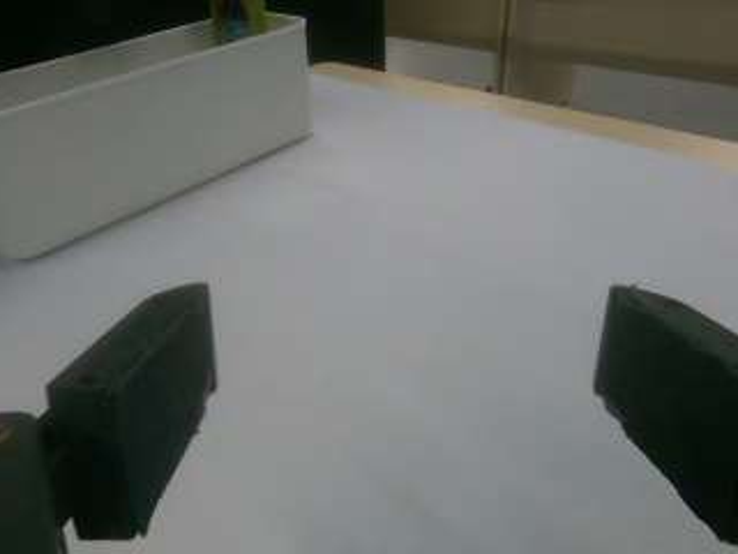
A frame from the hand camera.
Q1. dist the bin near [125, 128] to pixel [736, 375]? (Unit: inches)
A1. The bin near [125, 128] and pixel [736, 375] are 14.0 in apart.

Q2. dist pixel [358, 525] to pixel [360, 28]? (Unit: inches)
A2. Pixel [358, 525] and pixel [360, 28] are 57.0 in apart.

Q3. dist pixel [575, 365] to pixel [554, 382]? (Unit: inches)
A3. Pixel [575, 365] and pixel [554, 382] are 0.6 in apart.

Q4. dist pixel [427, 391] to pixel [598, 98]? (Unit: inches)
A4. Pixel [427, 391] and pixel [598, 98] are 91.3 in apart.

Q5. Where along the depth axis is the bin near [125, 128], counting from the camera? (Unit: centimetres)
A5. Measured from the camera, the bin near [125, 128] is 33.0 cm away.

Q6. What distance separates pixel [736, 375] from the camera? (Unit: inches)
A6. From where the picture was taken, pixel [736, 375] is about 2.7 in away.

